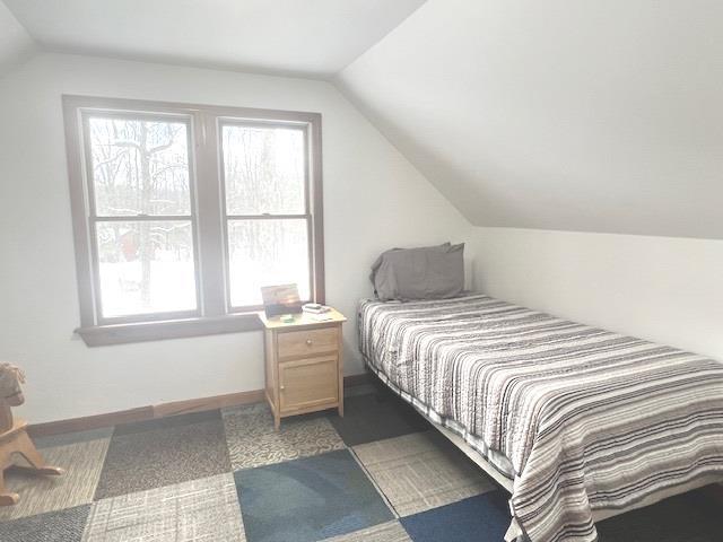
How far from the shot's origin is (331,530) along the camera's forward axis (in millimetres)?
1895

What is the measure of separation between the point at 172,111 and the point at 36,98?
2.32 feet

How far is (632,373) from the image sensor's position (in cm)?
181

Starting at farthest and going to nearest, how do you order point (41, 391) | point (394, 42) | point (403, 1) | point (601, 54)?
point (41, 391)
point (394, 42)
point (403, 1)
point (601, 54)

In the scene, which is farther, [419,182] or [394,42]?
[419,182]

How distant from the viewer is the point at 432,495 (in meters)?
2.11

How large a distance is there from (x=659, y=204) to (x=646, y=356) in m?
0.70

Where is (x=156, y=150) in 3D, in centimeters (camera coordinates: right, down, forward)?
(-131, -77, 283)

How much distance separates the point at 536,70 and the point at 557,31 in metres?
0.23

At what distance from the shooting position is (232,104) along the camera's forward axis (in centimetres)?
289

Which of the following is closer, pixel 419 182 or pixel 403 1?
pixel 403 1

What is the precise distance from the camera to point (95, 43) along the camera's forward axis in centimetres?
240

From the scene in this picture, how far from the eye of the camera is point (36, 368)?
2654mm

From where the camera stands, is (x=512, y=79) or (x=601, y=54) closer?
(x=601, y=54)

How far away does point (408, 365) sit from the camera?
98.4 inches

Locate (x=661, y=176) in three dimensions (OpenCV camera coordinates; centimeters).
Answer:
(127, -40, 188)

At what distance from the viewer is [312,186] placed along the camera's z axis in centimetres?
316

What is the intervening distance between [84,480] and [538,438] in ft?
7.26

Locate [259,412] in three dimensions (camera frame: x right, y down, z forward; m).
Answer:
(-0.69, 0.96, 2.99)

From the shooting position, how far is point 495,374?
185 cm

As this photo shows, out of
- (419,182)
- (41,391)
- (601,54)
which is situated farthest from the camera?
(419,182)

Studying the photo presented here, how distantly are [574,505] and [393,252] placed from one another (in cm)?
206

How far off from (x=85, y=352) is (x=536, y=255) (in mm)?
2988
